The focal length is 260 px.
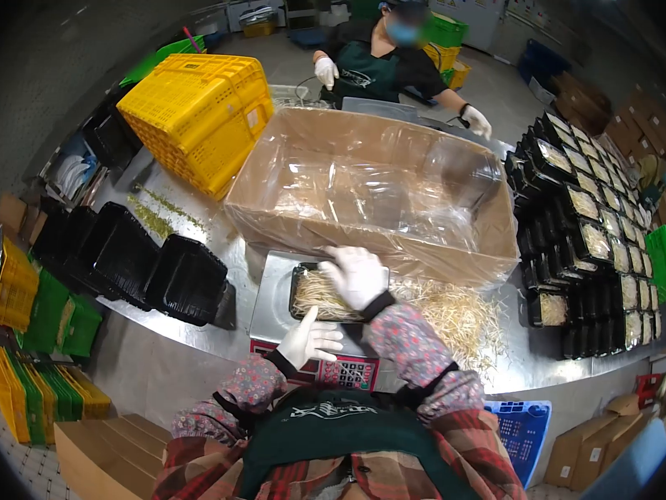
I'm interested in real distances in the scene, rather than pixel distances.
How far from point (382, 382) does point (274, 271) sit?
1.293 feet

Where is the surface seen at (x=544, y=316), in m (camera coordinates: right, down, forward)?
(0.683, 0.215, 0.594)

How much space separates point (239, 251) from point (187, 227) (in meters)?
0.220

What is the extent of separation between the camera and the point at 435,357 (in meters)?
0.350

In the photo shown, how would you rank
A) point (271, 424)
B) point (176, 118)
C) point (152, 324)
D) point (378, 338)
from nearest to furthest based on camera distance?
point (271, 424) → point (378, 338) → point (176, 118) → point (152, 324)

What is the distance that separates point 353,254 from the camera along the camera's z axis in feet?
1.515

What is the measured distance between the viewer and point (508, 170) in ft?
2.573

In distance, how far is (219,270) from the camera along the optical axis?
0.596 metres

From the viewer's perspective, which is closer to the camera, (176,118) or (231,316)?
(176,118)

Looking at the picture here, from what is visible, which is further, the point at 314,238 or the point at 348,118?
the point at 348,118

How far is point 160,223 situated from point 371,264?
0.753 metres

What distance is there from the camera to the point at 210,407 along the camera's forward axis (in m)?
0.324

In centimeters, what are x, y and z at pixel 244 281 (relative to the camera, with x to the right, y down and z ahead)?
(-25.1, 8.9, 69.1)

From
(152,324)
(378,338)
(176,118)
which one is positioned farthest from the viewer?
(152,324)

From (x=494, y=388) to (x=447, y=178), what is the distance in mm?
718

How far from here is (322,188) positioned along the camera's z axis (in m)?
0.808

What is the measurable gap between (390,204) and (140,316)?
0.870 m

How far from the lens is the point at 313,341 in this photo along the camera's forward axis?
487 millimetres

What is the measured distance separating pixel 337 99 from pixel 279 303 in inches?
37.28

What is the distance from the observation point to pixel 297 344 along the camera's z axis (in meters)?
0.428

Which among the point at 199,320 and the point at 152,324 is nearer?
the point at 199,320

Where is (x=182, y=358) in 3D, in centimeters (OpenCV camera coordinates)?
(-94.5, 68.2, 130.9)

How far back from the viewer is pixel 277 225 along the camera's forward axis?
560mm
